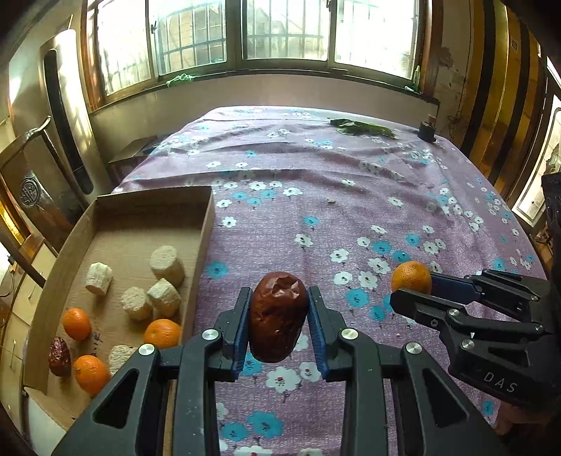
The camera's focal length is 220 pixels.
Depth reading at the date @ column 277, row 321?
Around 0.096 metres

Depth reading at the cardboard box @ column 207, row 225?
Around 0.227 metres

Depth reading at pixel column 127, row 243?
Around 0.230 metres

